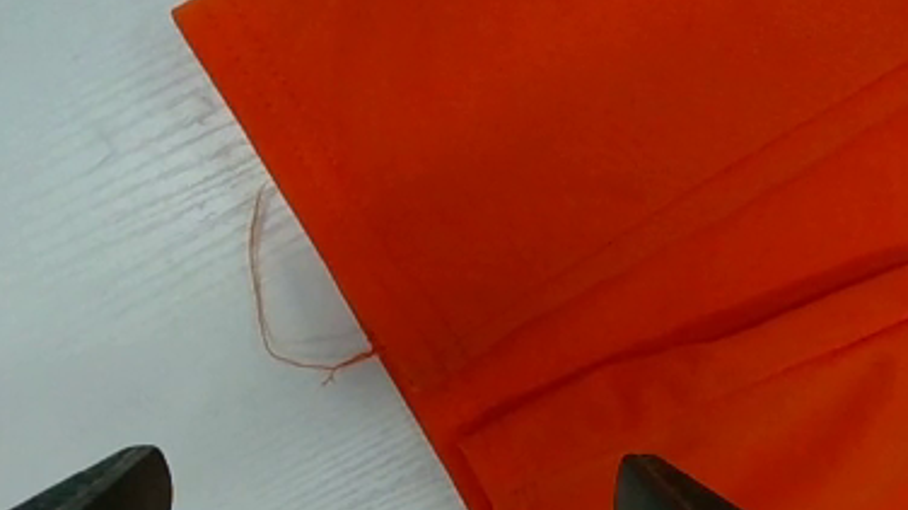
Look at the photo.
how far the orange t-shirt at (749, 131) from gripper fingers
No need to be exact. Close to 16 cm.
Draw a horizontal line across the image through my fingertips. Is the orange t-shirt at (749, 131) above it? Yes.
